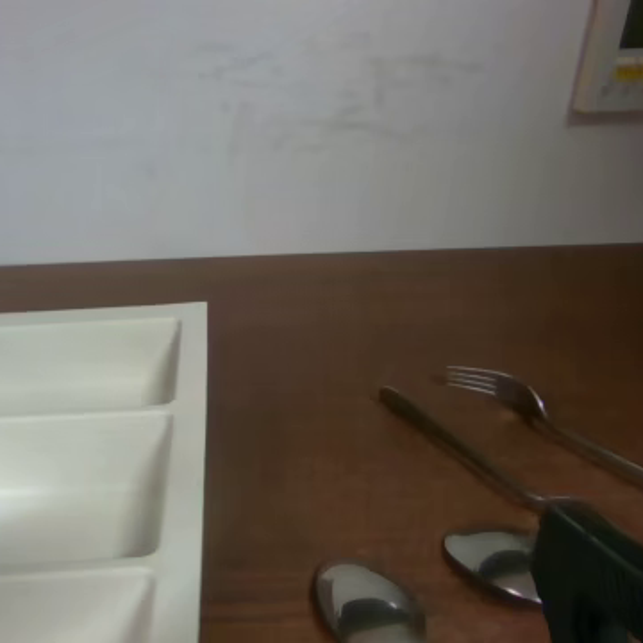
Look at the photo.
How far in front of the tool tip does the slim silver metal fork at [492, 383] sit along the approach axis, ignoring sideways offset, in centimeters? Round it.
28 cm
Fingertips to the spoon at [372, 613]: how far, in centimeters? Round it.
20 cm
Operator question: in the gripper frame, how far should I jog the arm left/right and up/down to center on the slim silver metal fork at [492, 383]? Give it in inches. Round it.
right: 7 in and down: 6 in
